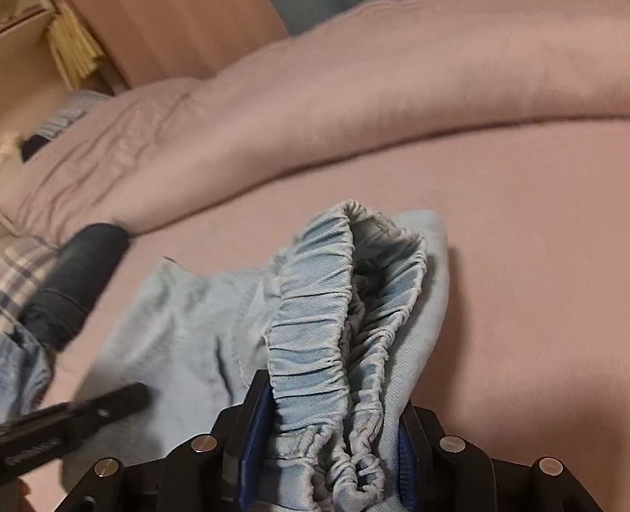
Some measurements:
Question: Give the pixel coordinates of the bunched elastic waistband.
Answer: <331, 334>

